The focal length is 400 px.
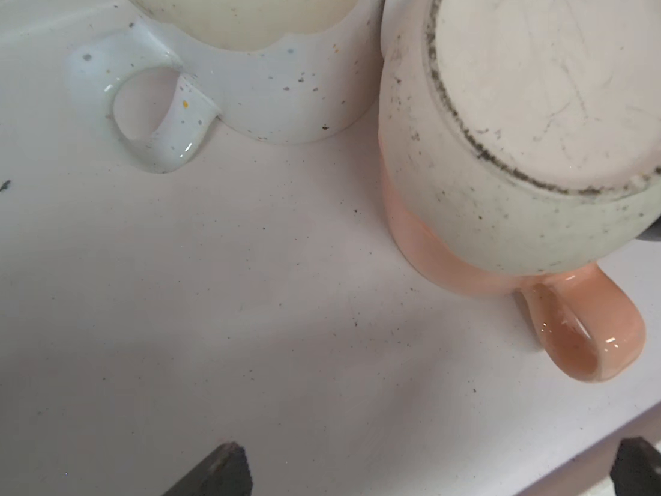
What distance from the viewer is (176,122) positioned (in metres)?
0.186

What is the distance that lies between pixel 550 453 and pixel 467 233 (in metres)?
0.113

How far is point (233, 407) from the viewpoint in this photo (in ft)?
0.557

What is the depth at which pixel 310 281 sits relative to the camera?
17.4 centimetres

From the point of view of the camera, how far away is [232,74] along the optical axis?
0.460ft

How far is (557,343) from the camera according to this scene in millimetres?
135

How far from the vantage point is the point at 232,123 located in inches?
7.21

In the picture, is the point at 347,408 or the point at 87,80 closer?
the point at 87,80

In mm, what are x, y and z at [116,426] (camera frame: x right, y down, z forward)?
(-75, 62, 174)

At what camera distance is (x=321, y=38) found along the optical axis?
130 mm

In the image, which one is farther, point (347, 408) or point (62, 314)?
point (62, 314)

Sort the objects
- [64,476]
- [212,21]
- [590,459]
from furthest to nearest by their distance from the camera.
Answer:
[64,476]
[590,459]
[212,21]

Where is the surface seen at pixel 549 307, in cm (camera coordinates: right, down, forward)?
(8.0, 2.1, 13.5)

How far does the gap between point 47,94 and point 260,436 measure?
160 mm

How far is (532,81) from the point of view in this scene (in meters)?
0.082

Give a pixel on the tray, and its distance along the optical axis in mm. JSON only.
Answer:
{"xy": [96, 303], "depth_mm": 184}

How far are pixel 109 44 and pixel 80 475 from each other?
0.139 m

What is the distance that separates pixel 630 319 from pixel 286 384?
0.127 metres
